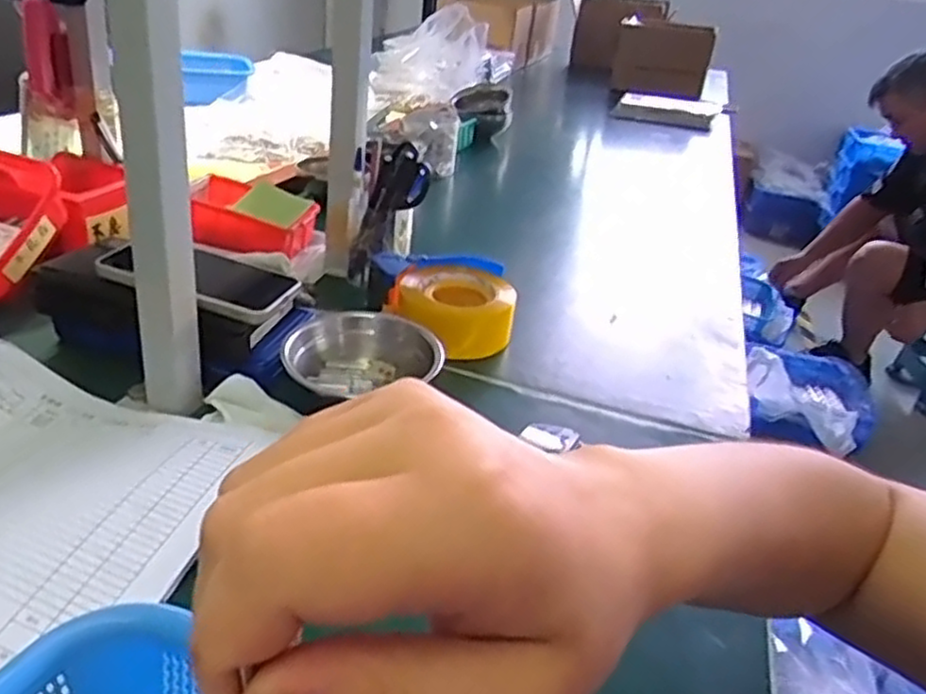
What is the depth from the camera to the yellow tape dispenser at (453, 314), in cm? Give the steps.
Edge pixels: (383, 307), (516, 307)
Actual size across the view ≈ 13.5 cm
Apparent size = 516 − 383 = 133 px
Focal length ≈ 740 px
Distance from the camera = focal length × actual size ÷ apparent size = 740 × 13.5 ÷ 133 = 75.1 cm
